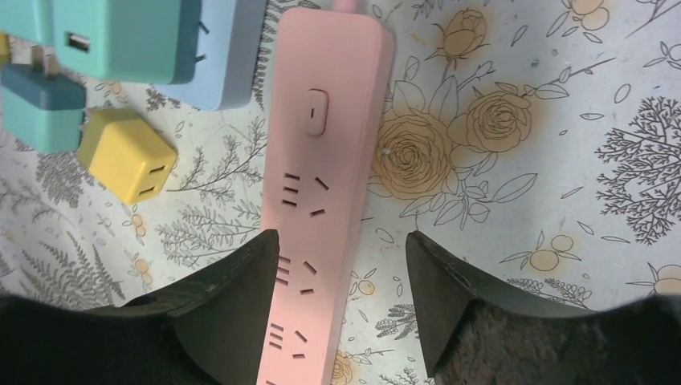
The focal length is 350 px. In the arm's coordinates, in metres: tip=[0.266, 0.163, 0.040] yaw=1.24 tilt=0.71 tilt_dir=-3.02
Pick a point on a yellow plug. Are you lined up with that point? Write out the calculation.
Yellow plug: pixel (128, 158)
Where the gripper would land if lowered vertically: (345, 235)
Offset right in the image ≈ -0.132 m
Offset up in the image ≈ 0.029 m
Image right, in the arm's axes = (cos(yaw), sin(yaw)) = (cos(1.24), sin(1.24)) = (0.325, 0.946)
Image up, in the arm's axes = (-sin(yaw), cos(yaw)) = (-0.946, 0.325)
Move = offset right · image right + offset up · image up = -0.132 · (0.325, 0.946) + 0.029 · (-0.946, 0.325) = (-0.070, -0.115) m
Target = tip + move = (0.266, 0.163) + (-0.070, -0.115) = (0.196, 0.048) m
Length of the move = √((-0.070)² + (-0.115)²) = 0.135 m
Lined up (within 0.02 m)? 0.135 ≥ 0.02, so no
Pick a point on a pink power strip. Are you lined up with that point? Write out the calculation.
Pink power strip: pixel (334, 44)
Where the gripper would land if lowered vertically: (345, 235)
Offset right in the image ≈ -0.003 m
Offset up in the image ≈ 0.078 m
Image right, in the arm's axes = (cos(yaw), sin(yaw)) = (cos(1.24), sin(1.24)) = (0.325, 0.946)
Image up, in the arm's axes = (-sin(yaw), cos(yaw)) = (-0.946, 0.325)
Move = offset right · image right + offset up · image up = -0.003 · (0.325, 0.946) + 0.078 · (-0.946, 0.325) = (-0.075, 0.023) m
Target = tip + move = (0.266, 0.163) + (-0.075, 0.023) = (0.191, 0.186) m
Length of the move = √((-0.075)² + 0.023²) = 0.078 m
Lined up (within 0.02 m)? 0.078 ≥ 0.02, so no
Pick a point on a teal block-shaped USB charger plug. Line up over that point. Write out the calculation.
Teal block-shaped USB charger plug: pixel (22, 26)
Where the gripper would land if lowered vertically: (345, 235)
Offset right in the image ≈ -0.198 m
Offset up in the image ≈ 0.102 m
Image right, in the arm's axes = (cos(yaw), sin(yaw)) = (cos(1.24), sin(1.24)) = (0.325, 0.946)
Image up, in the arm's axes = (-sin(yaw), cos(yaw)) = (-0.946, 0.325)
Move = offset right · image right + offset up · image up = -0.198 · (0.325, 0.946) + 0.102 · (-0.946, 0.325) = (-0.161, -0.154) m
Target = tip + move = (0.266, 0.163) + (-0.161, -0.154) = (0.105, 0.009) m
Length of the move = √((-0.161)² + (-0.154)²) = 0.223 m
Lined up already (within 0.02 m)? 0.223 ≥ 0.02, so no
